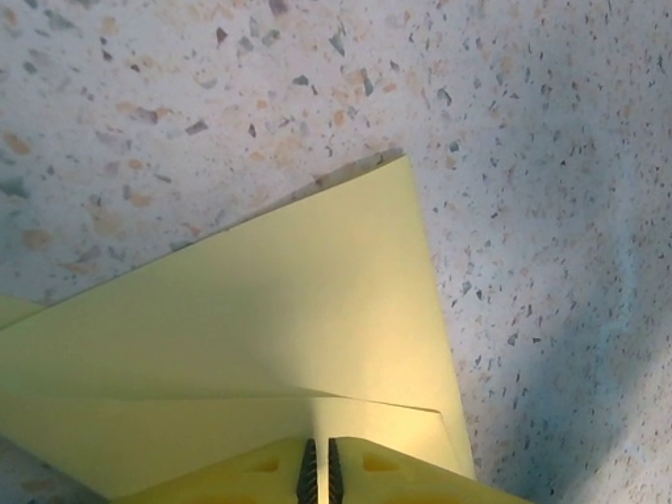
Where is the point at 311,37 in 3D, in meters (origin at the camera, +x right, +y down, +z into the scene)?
(-0.004, -0.035, 0.085)

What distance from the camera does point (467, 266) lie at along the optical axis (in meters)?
0.118

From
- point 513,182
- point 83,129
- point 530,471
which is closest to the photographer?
point 83,129

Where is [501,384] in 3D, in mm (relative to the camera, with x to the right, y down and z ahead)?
(43, 34, 133)

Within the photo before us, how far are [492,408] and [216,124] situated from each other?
0.327 ft

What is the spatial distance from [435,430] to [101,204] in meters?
0.086

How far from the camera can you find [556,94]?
0.135 metres

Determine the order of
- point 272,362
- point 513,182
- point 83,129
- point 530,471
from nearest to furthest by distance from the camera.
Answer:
point 83,129, point 272,362, point 513,182, point 530,471

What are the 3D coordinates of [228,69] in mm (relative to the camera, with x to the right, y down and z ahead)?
(-16, -27, 76)

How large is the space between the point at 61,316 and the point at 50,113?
0.025m

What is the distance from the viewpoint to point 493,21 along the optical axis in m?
0.116

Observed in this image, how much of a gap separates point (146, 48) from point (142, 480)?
0.062m

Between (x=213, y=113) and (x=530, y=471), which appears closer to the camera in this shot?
(x=213, y=113)

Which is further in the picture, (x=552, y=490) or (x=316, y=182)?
(x=552, y=490)

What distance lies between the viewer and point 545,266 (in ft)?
0.462

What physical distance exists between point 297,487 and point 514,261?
0.085 meters

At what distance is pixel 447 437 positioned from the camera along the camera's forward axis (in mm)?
119

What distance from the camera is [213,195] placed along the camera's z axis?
7.7 centimetres

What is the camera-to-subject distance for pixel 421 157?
0.105 meters

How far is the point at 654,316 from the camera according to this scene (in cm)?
19.6

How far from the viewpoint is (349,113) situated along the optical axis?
0.092 meters

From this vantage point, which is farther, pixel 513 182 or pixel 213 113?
pixel 513 182
